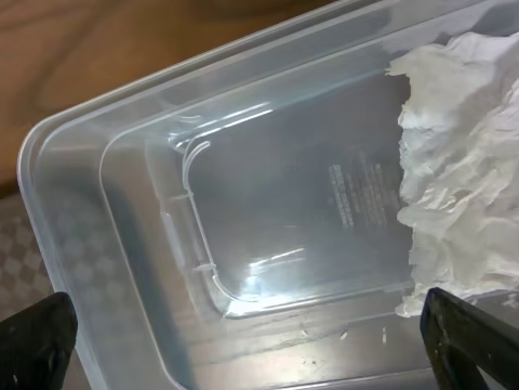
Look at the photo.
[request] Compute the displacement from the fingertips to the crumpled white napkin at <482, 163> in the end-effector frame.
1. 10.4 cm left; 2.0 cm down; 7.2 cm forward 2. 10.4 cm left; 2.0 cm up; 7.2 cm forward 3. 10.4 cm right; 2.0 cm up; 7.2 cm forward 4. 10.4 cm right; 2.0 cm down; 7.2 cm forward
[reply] 3. 10.4 cm right; 2.0 cm up; 7.2 cm forward
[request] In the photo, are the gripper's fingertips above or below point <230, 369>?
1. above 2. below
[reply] 1. above
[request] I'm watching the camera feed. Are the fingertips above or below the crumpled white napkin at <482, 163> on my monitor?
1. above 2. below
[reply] 2. below
